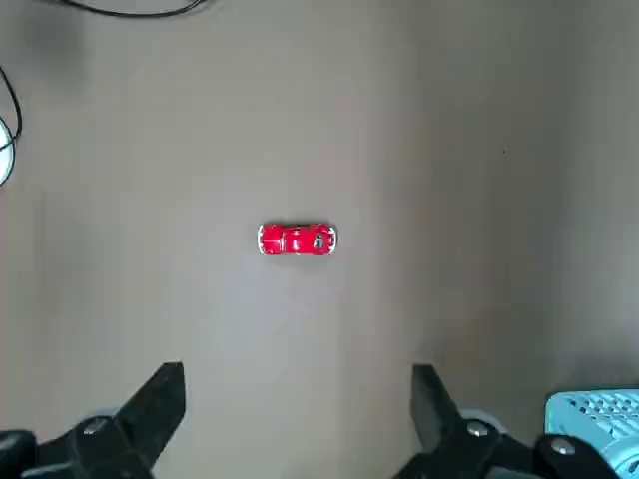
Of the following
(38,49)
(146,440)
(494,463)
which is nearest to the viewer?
(494,463)

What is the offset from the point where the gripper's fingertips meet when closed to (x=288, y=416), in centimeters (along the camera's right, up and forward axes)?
(-4.7, -23.6, 48.7)

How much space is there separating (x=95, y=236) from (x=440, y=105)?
569 mm

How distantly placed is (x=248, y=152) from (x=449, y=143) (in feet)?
0.990

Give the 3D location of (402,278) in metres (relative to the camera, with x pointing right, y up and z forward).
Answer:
(0.127, -0.053, 0.604)

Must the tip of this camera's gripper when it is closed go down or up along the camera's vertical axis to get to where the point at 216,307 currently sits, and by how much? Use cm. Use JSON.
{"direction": "down", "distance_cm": 5.0}

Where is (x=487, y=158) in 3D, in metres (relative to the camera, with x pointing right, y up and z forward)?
(0.248, 0.129, 0.574)

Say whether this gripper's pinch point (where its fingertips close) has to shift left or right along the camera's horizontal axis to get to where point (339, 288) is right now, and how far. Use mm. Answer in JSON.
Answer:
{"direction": "right", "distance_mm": 38}

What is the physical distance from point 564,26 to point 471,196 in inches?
10.53

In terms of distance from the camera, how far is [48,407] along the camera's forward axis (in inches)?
25.86

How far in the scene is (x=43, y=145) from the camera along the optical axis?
1.949ft

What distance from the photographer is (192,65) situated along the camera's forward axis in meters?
0.571

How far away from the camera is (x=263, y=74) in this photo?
1.867 feet

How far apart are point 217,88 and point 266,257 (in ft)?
0.870

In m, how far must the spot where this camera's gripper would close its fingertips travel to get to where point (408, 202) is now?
0.468

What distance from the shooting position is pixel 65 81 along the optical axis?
580 millimetres

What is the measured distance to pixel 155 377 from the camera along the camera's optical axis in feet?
0.414

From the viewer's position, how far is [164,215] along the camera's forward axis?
23.74 inches

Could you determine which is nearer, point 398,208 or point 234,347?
point 398,208

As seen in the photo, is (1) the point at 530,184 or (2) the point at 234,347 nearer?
(1) the point at 530,184

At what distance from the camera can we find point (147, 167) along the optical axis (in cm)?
59.4

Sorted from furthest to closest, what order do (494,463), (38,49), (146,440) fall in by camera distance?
(38,49) > (146,440) > (494,463)

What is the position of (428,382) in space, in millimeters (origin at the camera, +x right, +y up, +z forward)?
(34, -43, 121)

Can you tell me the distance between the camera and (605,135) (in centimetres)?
56.3

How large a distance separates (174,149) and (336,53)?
282 millimetres

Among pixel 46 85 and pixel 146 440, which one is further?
pixel 46 85

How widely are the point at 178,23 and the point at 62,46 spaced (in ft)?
0.589
